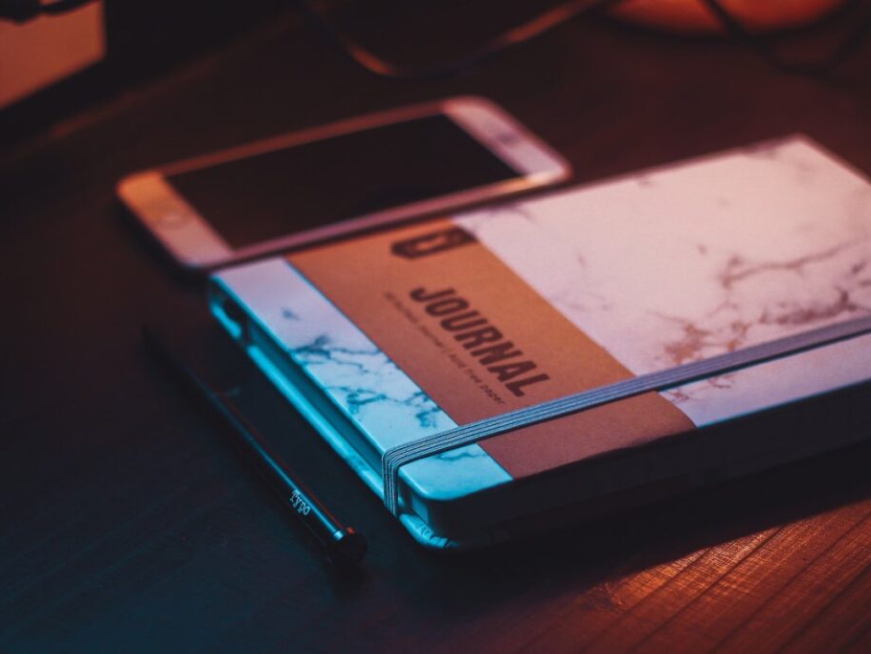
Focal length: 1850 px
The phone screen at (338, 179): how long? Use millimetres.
About 95 mm.
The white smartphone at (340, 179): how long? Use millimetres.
About 129 mm.
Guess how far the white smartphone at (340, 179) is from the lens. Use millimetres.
About 577 mm.
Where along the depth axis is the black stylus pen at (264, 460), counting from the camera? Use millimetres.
About 470 mm.
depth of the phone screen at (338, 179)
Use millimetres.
About 577 mm.
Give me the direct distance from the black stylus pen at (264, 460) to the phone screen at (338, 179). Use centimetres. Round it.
About 13 cm.
